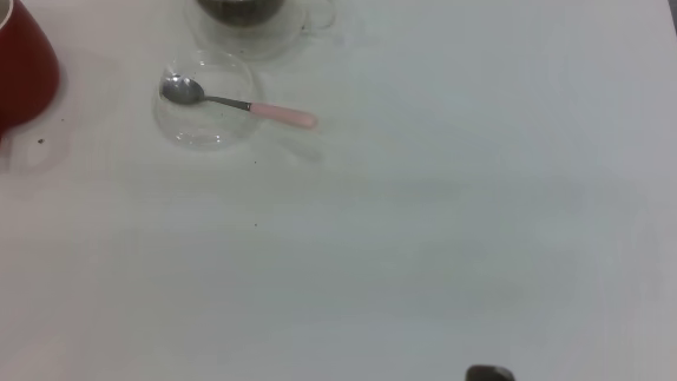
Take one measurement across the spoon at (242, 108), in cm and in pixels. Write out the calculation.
Actual size ≈ 12.6 cm
Edge pixels: (160, 84), (308, 128)
Size in pixels = √((308 − 160)² + (128 − 84)²) = 154 px
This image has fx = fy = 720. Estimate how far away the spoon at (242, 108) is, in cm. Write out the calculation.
Depth = focal length × actual size ÷ size in pixels = 720 × 12.6 ÷ 154 = 58.9 cm
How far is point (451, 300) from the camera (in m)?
0.497
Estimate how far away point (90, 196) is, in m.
0.533
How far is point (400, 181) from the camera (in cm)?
54.3
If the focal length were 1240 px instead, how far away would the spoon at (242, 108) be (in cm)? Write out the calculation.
Depth = focal length × actual size ÷ size in pixels = 1240 × 12.6 ÷ 154 = 101.5 cm
